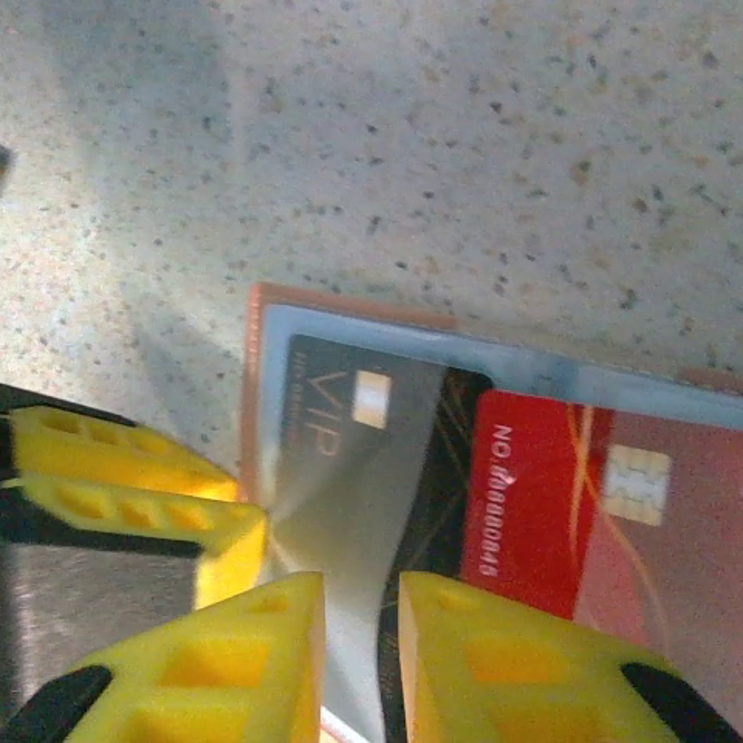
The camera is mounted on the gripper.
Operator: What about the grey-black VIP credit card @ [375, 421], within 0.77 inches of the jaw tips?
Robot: nope
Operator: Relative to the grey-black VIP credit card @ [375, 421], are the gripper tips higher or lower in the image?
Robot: lower
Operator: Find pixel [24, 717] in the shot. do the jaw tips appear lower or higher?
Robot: higher
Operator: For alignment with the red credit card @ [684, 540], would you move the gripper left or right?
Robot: right
